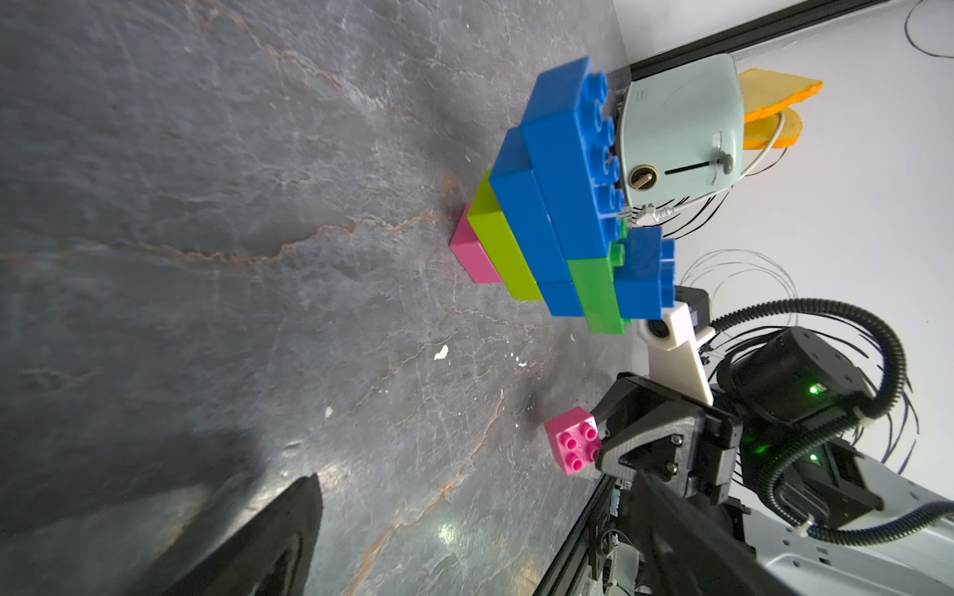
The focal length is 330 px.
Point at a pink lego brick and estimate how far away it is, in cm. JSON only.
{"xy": [574, 443], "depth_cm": 23.5}
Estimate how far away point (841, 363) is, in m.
0.251
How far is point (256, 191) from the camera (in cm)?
9.8
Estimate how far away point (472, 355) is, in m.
0.193
